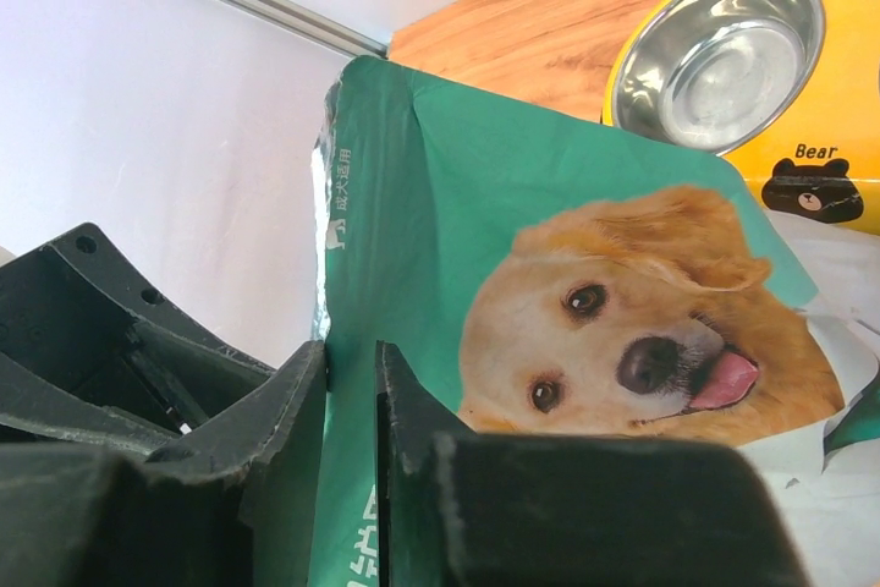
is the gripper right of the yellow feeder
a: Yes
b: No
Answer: b
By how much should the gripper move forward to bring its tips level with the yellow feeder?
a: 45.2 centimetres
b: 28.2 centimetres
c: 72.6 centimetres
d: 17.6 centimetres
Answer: b
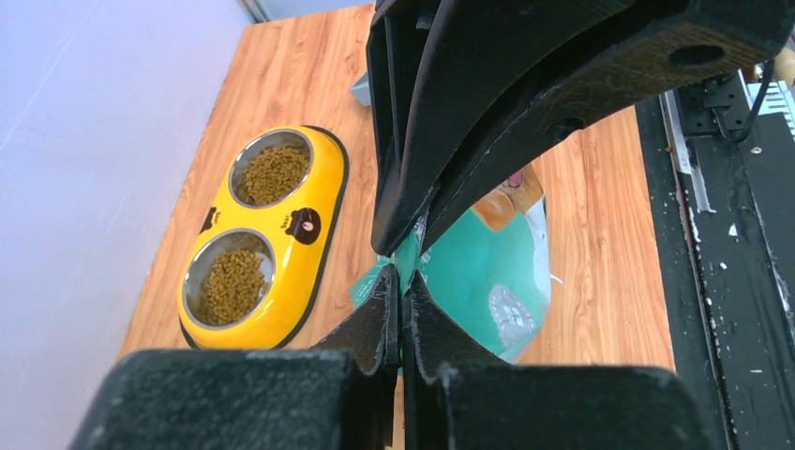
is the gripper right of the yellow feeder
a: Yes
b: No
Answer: a
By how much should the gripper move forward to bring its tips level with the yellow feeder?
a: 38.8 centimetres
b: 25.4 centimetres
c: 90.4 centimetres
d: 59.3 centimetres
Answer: b
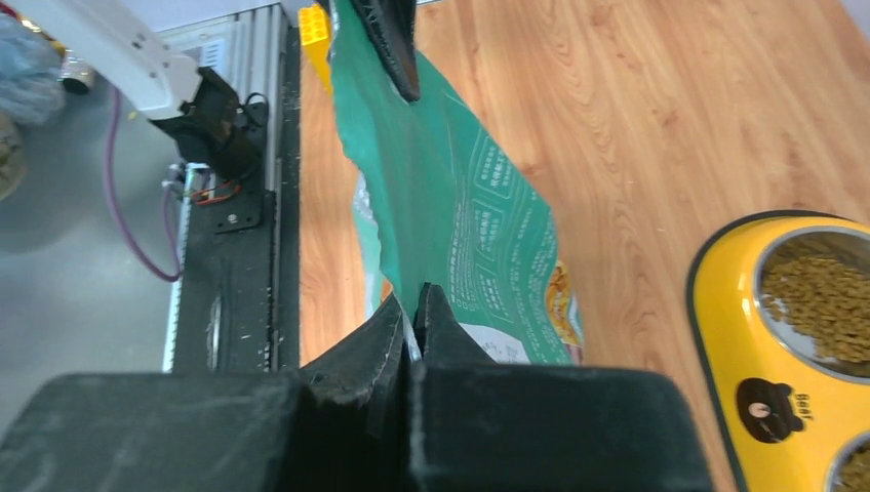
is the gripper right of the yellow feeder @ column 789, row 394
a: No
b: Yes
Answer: a
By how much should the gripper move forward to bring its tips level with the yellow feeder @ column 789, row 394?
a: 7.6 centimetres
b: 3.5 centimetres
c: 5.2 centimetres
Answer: c
